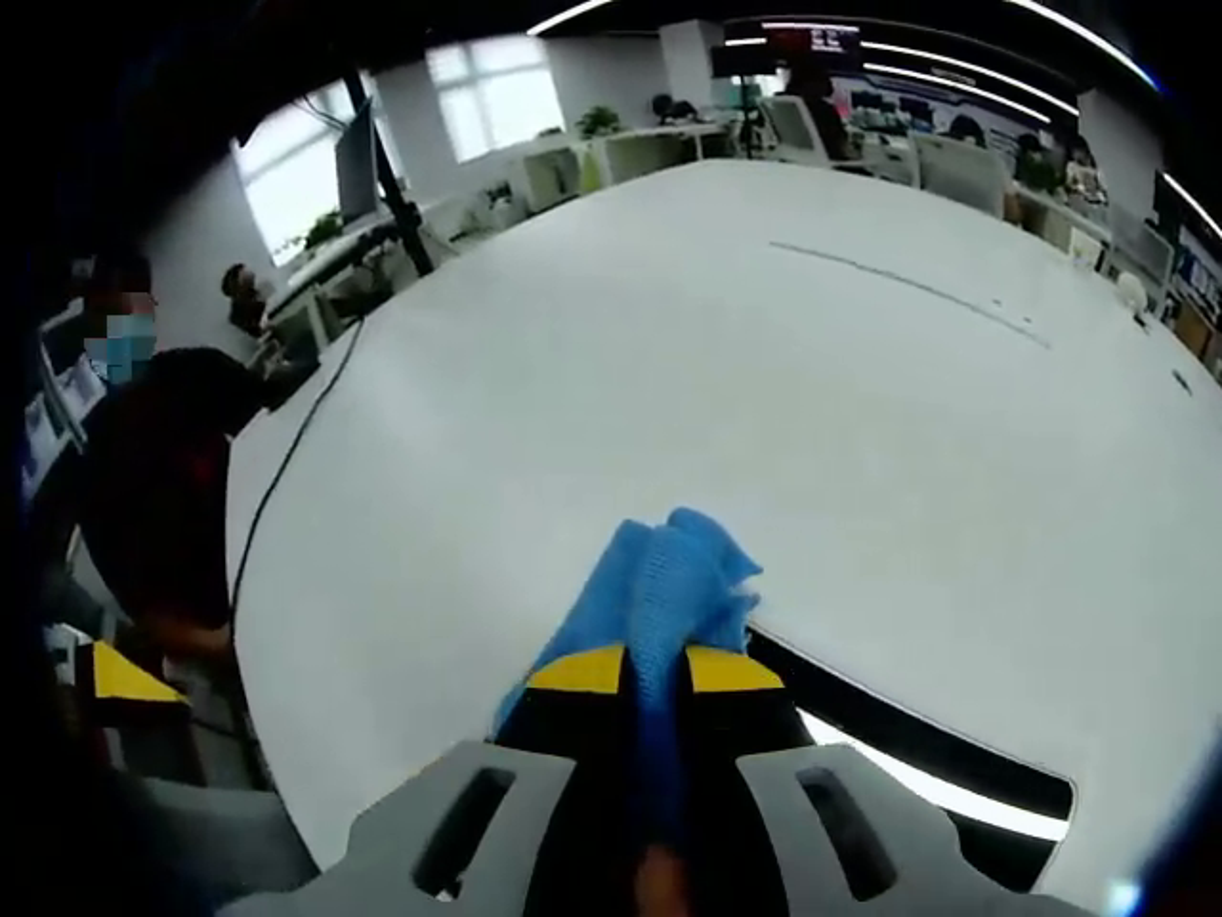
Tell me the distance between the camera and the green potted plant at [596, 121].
2.877 m.
